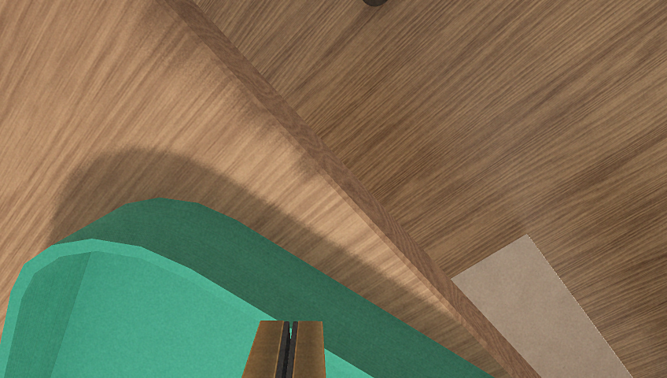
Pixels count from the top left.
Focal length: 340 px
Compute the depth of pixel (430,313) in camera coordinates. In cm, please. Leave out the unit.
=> 15.8
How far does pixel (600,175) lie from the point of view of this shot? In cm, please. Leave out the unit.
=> 99.1
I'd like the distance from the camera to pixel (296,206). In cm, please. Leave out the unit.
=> 14.9
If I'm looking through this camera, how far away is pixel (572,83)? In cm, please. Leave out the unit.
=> 91.7
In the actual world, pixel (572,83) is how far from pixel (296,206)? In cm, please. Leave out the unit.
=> 105.5
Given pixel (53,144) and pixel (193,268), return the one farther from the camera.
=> pixel (53,144)
